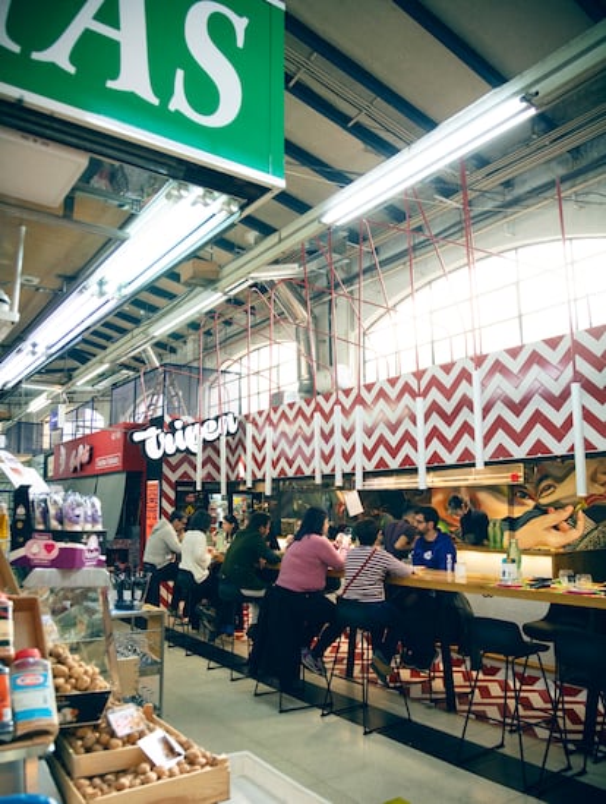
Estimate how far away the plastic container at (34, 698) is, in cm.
181.5
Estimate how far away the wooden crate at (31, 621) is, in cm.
226.4
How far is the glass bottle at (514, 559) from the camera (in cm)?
558.2
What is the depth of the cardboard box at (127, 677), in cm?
413.3
